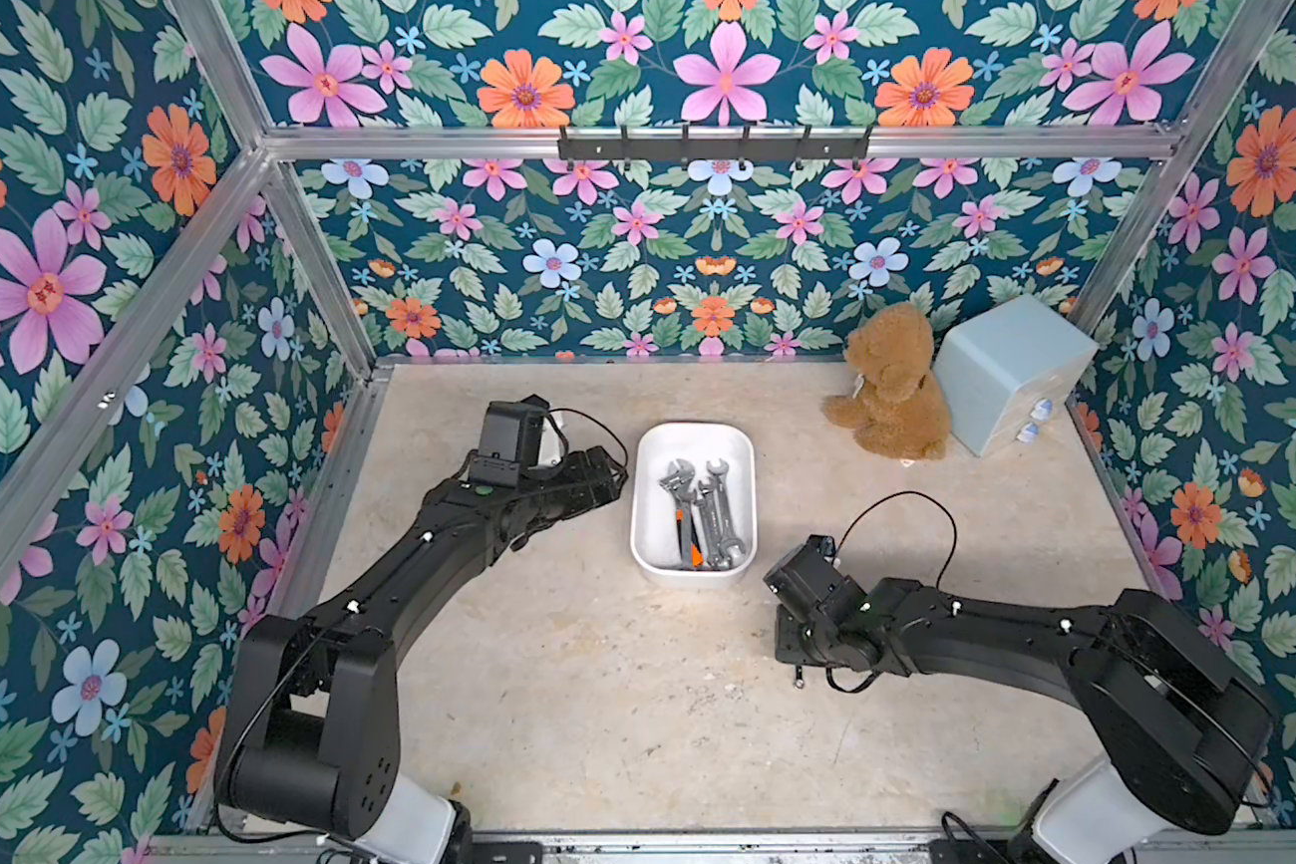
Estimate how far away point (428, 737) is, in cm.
85.4
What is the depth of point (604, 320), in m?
1.20
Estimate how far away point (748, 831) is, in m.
0.79
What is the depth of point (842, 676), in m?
0.89
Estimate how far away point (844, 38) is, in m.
0.87
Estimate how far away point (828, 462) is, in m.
1.10
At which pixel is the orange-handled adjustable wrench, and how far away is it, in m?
(678, 477), 1.061 m
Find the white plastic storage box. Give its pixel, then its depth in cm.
(653, 507), 104.3 cm
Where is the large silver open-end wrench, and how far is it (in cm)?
(729, 548), 98.6 cm
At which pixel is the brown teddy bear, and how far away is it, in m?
(896, 408), 1.037 m
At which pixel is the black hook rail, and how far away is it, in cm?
(682, 147), 94.0 cm
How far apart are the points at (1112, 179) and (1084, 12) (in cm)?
25.9
